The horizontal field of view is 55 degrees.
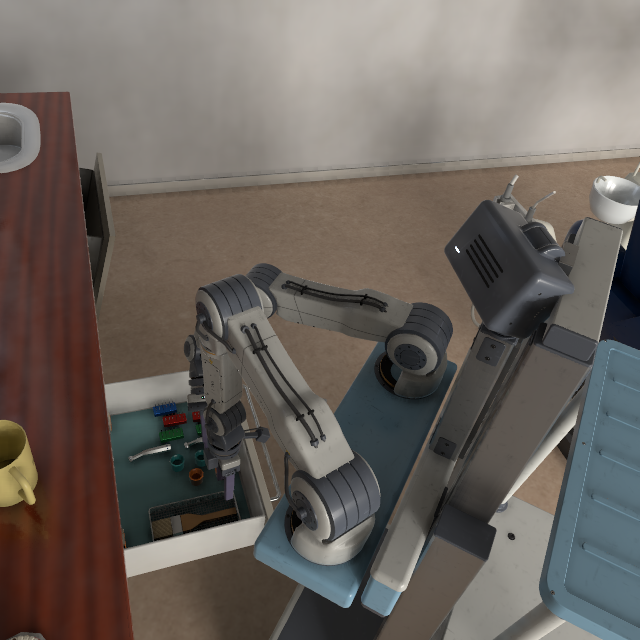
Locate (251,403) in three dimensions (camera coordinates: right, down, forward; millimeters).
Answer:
(-178, 217, 1595)

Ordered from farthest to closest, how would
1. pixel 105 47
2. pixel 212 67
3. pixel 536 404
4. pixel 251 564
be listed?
pixel 212 67 > pixel 105 47 > pixel 251 564 > pixel 536 404

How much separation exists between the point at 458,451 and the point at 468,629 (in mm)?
451

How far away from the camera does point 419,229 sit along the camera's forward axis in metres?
3.20

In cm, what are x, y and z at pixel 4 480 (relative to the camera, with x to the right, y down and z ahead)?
(-49.2, 25.0, 95.9)

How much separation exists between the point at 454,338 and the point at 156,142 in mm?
1683

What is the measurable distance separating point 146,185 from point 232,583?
203.2 cm

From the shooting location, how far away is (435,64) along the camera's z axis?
314.3 centimetres

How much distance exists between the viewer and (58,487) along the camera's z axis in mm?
1045

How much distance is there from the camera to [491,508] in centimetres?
86.5

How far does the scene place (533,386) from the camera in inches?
27.50

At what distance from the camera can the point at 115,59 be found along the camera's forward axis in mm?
2631

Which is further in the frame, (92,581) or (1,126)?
(1,126)

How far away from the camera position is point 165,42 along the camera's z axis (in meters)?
2.65

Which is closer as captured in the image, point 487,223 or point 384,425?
point 487,223

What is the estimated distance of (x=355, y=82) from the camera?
3070 mm

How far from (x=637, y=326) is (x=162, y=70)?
2210 millimetres

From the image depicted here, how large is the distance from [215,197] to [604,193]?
1861mm

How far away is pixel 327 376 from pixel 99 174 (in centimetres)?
110.8

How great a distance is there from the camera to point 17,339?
126.2cm

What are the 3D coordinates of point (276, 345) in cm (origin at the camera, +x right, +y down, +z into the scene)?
(-6.6, 3.9, 93.5)

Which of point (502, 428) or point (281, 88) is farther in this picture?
point (281, 88)

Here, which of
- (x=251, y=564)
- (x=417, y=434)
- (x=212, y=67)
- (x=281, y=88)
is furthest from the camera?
(x=281, y=88)
